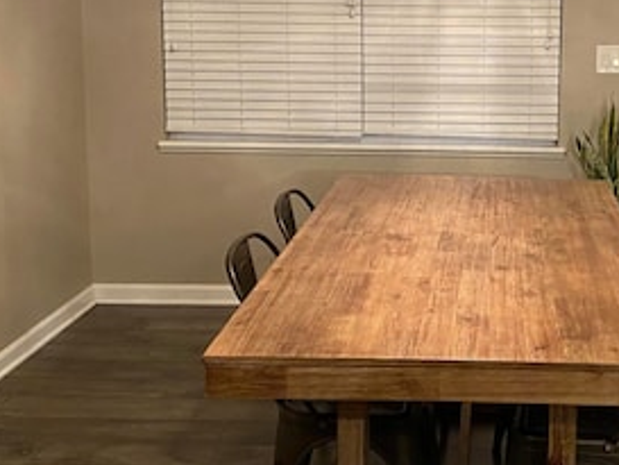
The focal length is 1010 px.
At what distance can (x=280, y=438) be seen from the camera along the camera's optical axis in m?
2.54

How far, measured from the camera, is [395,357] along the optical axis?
194cm

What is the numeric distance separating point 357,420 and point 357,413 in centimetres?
1

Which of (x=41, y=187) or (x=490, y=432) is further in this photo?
(x=41, y=187)

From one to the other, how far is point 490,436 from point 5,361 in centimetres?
186

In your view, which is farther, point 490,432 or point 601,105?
point 601,105

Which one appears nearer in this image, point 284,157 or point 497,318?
point 497,318

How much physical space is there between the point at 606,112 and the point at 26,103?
7.86 ft

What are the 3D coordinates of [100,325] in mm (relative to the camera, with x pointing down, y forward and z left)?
(388, 4562, 874)

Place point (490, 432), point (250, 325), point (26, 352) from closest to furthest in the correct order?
point (250, 325)
point (490, 432)
point (26, 352)

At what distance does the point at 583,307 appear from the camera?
218 centimetres

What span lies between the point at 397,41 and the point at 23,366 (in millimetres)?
1996

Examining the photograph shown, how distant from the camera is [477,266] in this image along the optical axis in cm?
252

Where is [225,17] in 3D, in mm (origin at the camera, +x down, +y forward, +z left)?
(-953, 4517, 366)

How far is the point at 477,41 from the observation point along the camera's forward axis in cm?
434

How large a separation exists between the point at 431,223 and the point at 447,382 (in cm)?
112

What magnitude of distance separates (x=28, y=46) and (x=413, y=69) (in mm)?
1574

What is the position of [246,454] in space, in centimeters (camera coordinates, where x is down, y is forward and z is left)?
(68, 325, 18)

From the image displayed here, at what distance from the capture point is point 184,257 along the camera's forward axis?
188 inches

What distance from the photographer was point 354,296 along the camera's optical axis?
2.30 meters

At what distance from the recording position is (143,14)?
15.0 feet

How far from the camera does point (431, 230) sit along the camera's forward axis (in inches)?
114

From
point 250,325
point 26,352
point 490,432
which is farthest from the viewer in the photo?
point 26,352
